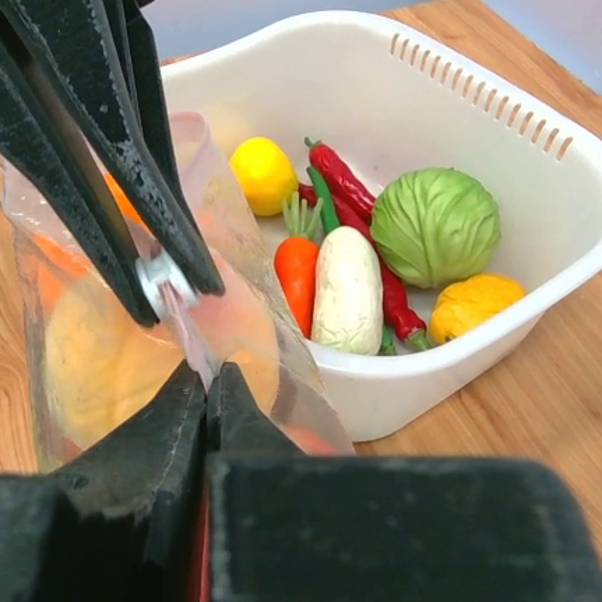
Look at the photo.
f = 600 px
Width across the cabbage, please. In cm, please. 9.4 centimetres
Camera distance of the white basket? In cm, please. 55.9 centimetres
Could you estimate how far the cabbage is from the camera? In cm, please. 45.1 centimetres
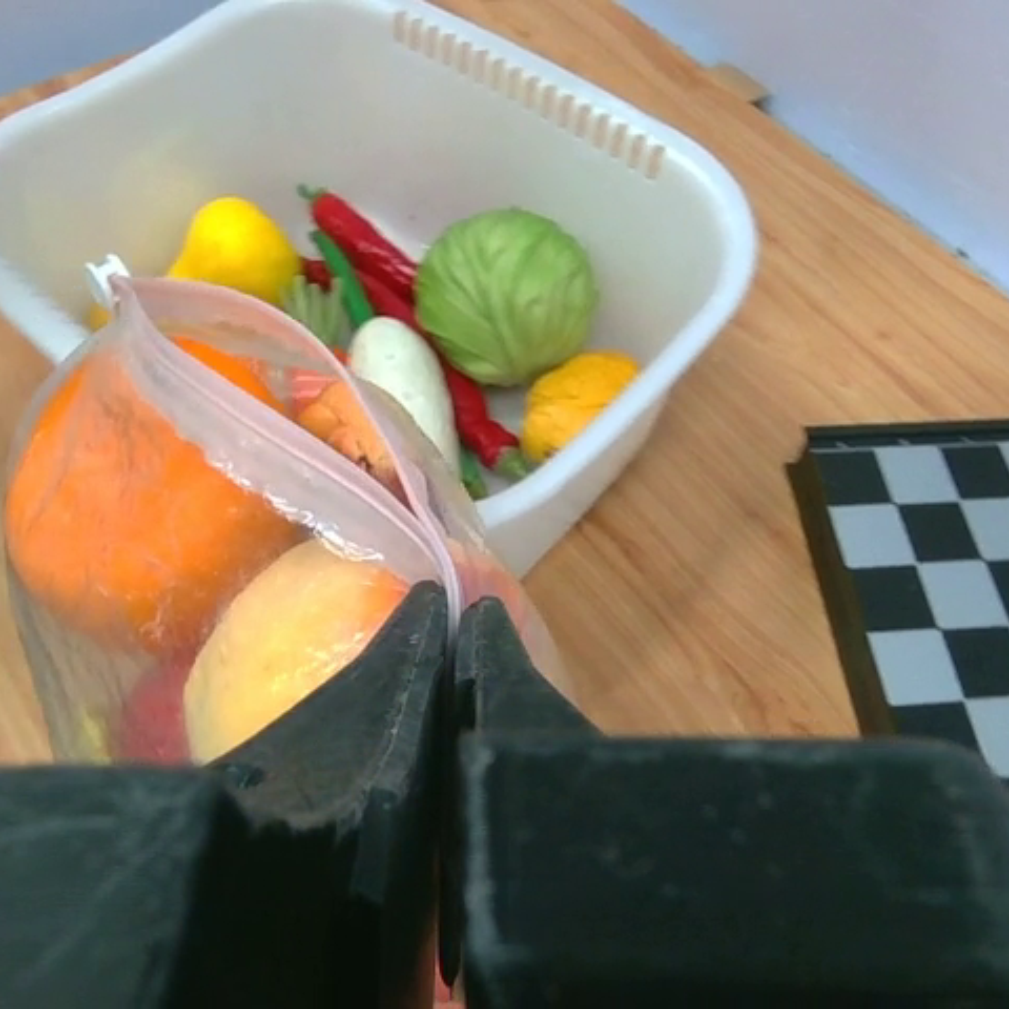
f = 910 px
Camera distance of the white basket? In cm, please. 54.6 centimetres
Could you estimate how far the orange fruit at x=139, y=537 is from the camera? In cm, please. 20.7 centimetres
